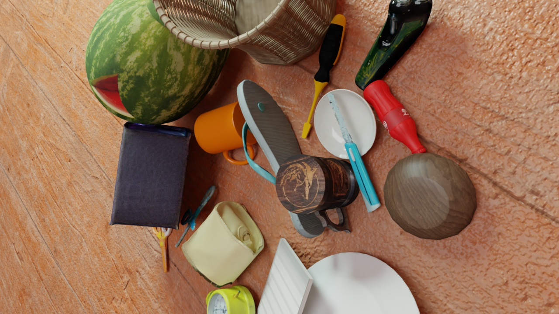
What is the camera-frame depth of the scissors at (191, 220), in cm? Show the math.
Edge pixels: (210, 187), (177, 247)
Actual size across the line of sight ≈ 13.0 cm
Apparent size = √((210 - 177)² + (247 - 187)²) = 68 px
Focal length ≈ 400 px
Depth = focal length × actual size / apparent size = 400 × 13.0 / 68 = 76.5 cm
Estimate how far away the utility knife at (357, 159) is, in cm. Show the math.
Edge pixels: (331, 92), (374, 210)
Actual size across the line of sight ≈ 18.0 cm
Apparent size = √((374 - 331)² + (210 - 92)²) = 126 px
Depth = focal length × actual size / apparent size = 400 × 18.0 / 126 = 57.1 cm
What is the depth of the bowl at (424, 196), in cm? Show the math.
Edge pixels: (384, 196), (476, 196)
Actual size across the line of sight ≈ 11.7 cm
Apparent size = 476 - 384 = 92 px
Depth = focal length × actual size / apparent size = 400 × 11.7 / 92 = 50.9 cm
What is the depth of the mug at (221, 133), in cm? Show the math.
Edge pixels: (216, 108), (243, 165)
Actual size across the line of sight ≈ 11.2 cm
Apparent size = √((243 - 216)² + (165 - 108)²) = 63 px
Depth = focal length × actual size / apparent size = 400 × 11.2 / 63 = 71.1 cm
